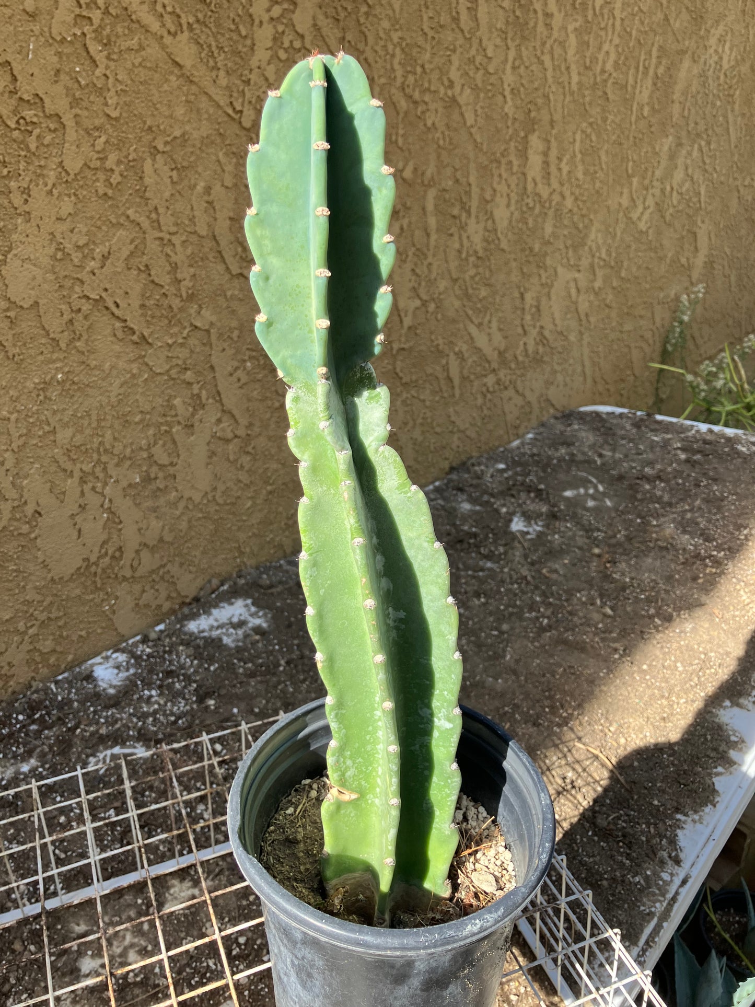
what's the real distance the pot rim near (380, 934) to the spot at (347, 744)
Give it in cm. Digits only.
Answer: 9.6
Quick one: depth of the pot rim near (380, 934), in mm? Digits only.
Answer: 497
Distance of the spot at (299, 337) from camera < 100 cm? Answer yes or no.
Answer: yes
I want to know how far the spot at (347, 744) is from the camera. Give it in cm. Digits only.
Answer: 53.6
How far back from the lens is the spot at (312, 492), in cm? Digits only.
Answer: 50.4
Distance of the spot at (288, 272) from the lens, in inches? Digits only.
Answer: 19.8
